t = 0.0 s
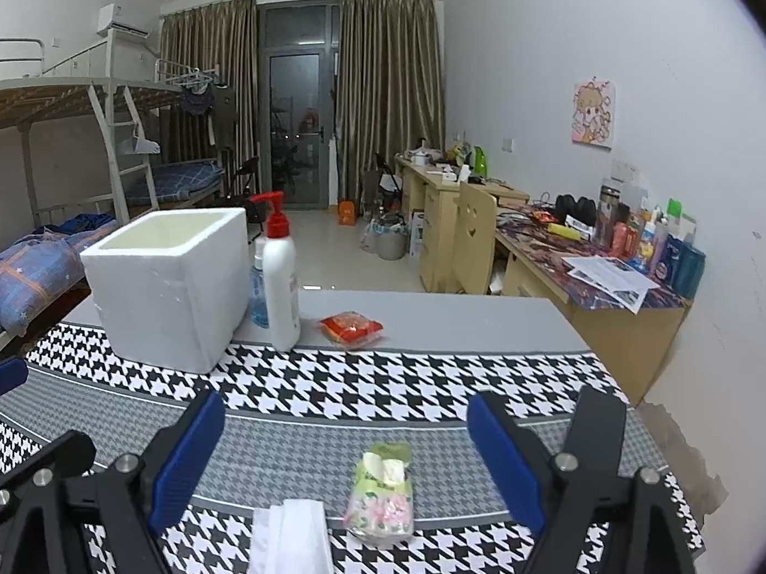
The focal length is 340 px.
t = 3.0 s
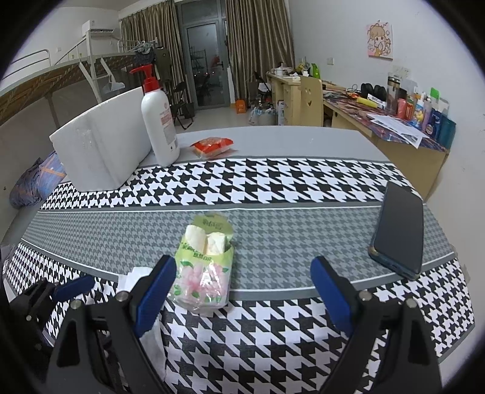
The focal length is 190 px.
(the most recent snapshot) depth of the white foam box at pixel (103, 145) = 24cm
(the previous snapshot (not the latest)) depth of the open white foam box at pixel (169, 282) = 32cm
